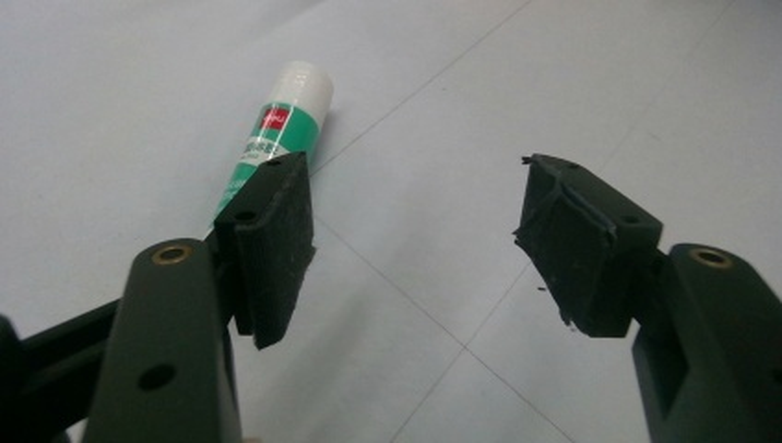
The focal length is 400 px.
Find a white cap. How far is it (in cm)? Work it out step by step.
Pixel: (303, 89)
Edge pixels: (278, 77), (330, 103)
Apparent span = √((330 − 278)² + (103 − 77)²) = 58 px
Real span ≈ 2.3 cm
Depth = focal length × real span / apparent span = 400 × 2.3 / 58 = 15.9 cm
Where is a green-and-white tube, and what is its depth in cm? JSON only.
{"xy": [286, 131], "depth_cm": 15.3}
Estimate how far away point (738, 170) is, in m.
0.189
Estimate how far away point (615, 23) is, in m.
0.236
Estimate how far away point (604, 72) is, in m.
0.215
